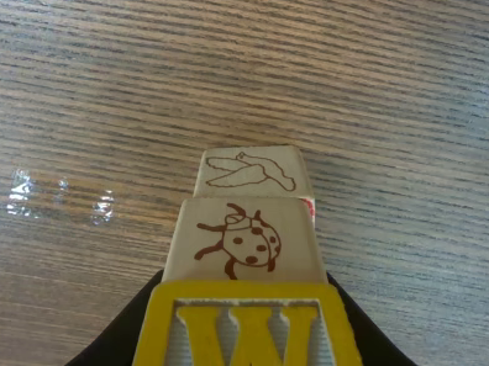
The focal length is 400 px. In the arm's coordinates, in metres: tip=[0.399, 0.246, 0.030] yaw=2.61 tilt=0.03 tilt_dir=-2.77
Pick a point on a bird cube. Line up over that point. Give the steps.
Bird cube: pixel (251, 170)
Going straight down, the gripper lands at: (242, 202)
Gap right in the image ≈ 0.002 m
Gap up in the image ≈ 0.021 m
Image right, in the arm's axes = (cos(yaw), sin(yaw)) = (cos(2.61), sin(2.61)) = (-0.862, 0.507)
Image up, in the arm's axes = (-sin(yaw), cos(yaw)) = (-0.507, -0.862)
Move = gap right · image right + gap up · image up = 0.002 · (-0.862, 0.507) + 0.021 · (-0.507, -0.862) = (-0.012, -0.017) m
Goal = tip + move = (0.399, 0.246) + (-0.012, -0.017) = (0.387, 0.229) m
Distance to move = √((-0.012)² + (-0.017)²) = 0.021 m
Already lined up (within 0.02 m)? 0.021 ≥ 0.02, so no
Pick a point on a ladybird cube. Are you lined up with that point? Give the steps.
Ladybird cube: pixel (247, 249)
Going straight down, the gripper lands at: (242, 202)
Gap right in the image ≈ 0.000 m
Gap up in the image ≈ 0.021 m (as if seen from straight overhead; perspective puts the point's pixel below the landing spot)
Image right, in the arm's axes = (cos(yaw), sin(yaw)) = (cos(2.61), sin(2.61)) = (-0.862, 0.507)
Image up, in the arm's axes = (-sin(yaw), cos(yaw)) = (-0.507, -0.862)
Move = gap right · image right + gap up · image up = 0.000 · (-0.862, 0.507) + 0.021 · (-0.507, -0.862) = (-0.011, -0.018) m
Goal = tip + move = (0.399, 0.246) + (-0.011, -0.018) = (0.388, 0.228) m
Distance to move = √((-0.011)² + (-0.018)²) = 0.021 m
Lined up (within 0.02 m)? 0.021 ≥ 0.02, so no
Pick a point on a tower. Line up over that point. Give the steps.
Tower: pixel (248, 218)
Going straight down, the gripper lands at: (242, 202)
Gap right in the image ≈ 0.001 m
Gap up in the image ≈ 0.022 m (as if seen from straight overhead; perspective puts the point's pixel below the landing spot)
Image right, in the arm's axes = (cos(yaw), sin(yaw)) = (cos(2.61), sin(2.61)) = (-0.862, 0.507)
Image up, in the arm's axes = (-sin(yaw), cos(yaw)) = (-0.507, -0.862)
Move = gap right · image right + gap up · image up = 0.001 · (-0.862, 0.507) + 0.022 · (-0.507, -0.862) = (-0.012, -0.018) m
Goal = tip + move = (0.399, 0.246) + (-0.012, -0.018) = (0.387, 0.228) m
Distance to move = √((-0.012)² + (-0.018)²) = 0.022 m
Already lined up (within 0.02 m)? 0.022 ≥ 0.02, so no
